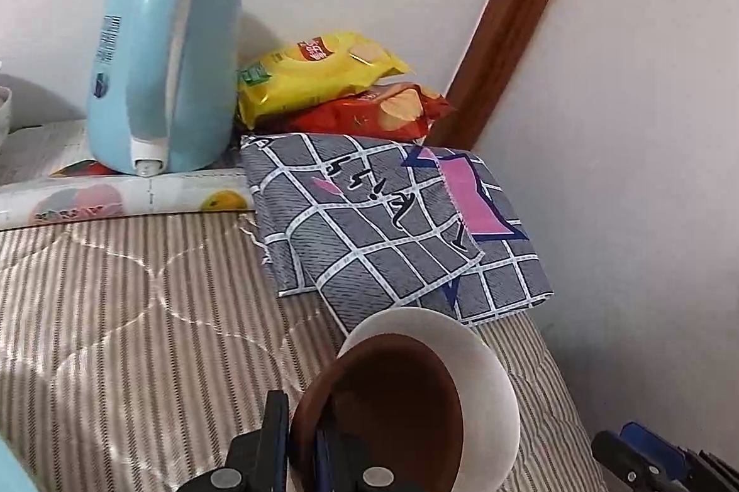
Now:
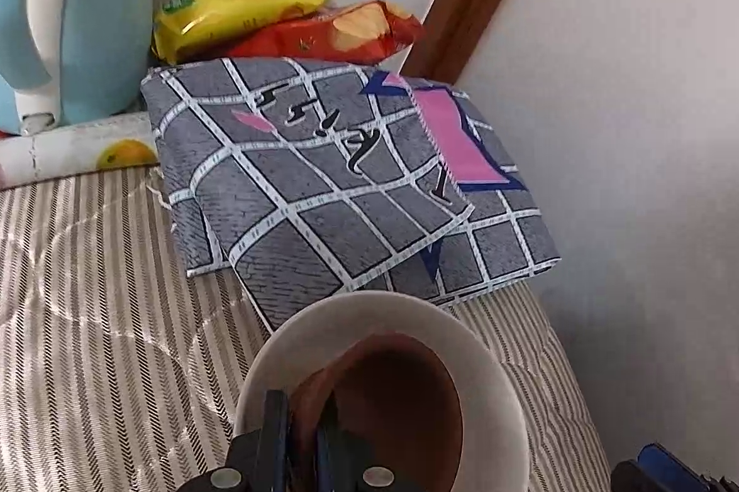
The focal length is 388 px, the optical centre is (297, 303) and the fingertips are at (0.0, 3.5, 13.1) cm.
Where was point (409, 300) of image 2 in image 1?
[437, 314]
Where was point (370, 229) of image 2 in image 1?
[410, 268]
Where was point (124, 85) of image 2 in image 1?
[215, 143]
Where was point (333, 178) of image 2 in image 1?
[384, 231]
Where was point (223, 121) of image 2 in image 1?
[308, 185]
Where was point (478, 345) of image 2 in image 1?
[483, 346]
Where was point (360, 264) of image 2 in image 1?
[404, 290]
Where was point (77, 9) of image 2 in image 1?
[186, 78]
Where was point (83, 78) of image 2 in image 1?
[185, 134]
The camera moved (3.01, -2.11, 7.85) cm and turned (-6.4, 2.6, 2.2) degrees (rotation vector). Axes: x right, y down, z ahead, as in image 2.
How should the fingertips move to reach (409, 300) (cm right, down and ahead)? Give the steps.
In image 1: (437, 314)
Lens distortion: small
With the camera's turn undone = (437, 314) rotated by (6.4, -2.6, -2.2) degrees = (417, 266)
Parallax in y = 266 - 300 = -34 px
Pixels from centre = 266 - 303 = -37 px
Depth = (focal length * move down - pixels from centre * move ahead) / parallax = (388 * (-2.11) - (-37) * 7.85) / (-34) = (-818.68 - (-290.45)) / (-34) = -528.23 / (-34) = 15.5 cm
Right of the camera ≈ 4.7 cm
Down from the camera ≈ -0.2 cm
Offset = (right, down, depth) - fingertips = (4.7, -0.2, 15.5) - (0.0, 3.5, 13.1) = (4.7, -3.7, 2.4) cm
Would closing now pinch that exact spot? no
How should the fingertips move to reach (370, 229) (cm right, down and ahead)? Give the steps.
In image 1: (410, 268)
Lens distortion: too large to triangulate
Depth by eye ≈ 17.9 cm
Right of the camera ≈ 3.5 cm
Down from the camera ≈ -3.5 cm
Offset = (right, down, depth) - fingertips = (3.5, -3.5, 17.9) - (0.0, 3.5, 13.1) = (3.5, -7.0, 4.8) cm
Would closing now pinch that exact spot? no
